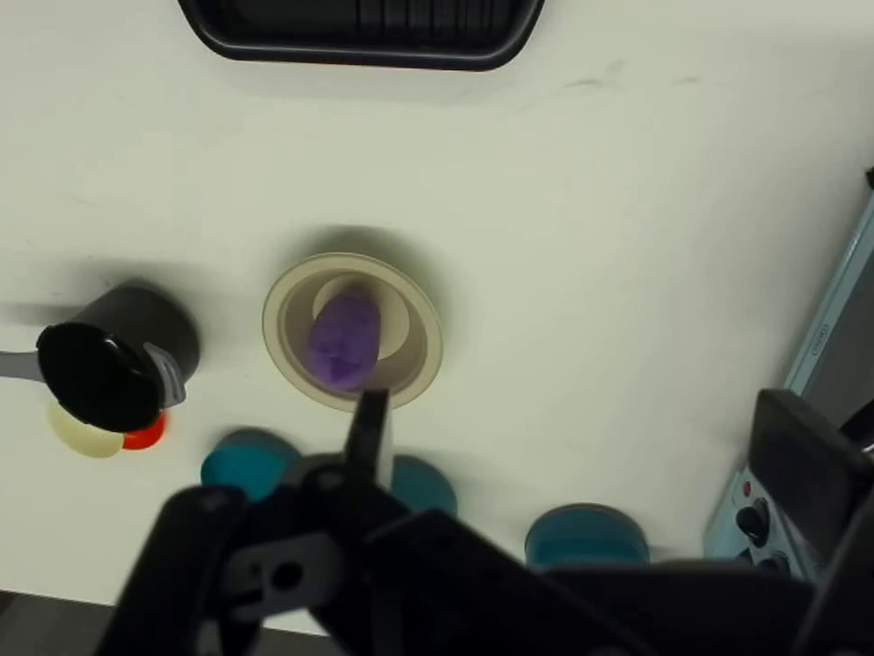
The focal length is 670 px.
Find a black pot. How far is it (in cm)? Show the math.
Position in the image: (112, 361)
Opposite edges: (73, 317), (129, 431)
Size in pixels = √((129 - 73)² + (431 - 317)²) = 127 px
Physical size ≈ 11.1 cm
Distance from the camera = focal length · physical size / size in pixels = 670 · 11.1 / 127 = 58.6 cm
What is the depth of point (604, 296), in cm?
54.9
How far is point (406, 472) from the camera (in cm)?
66.2
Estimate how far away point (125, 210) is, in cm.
56.7
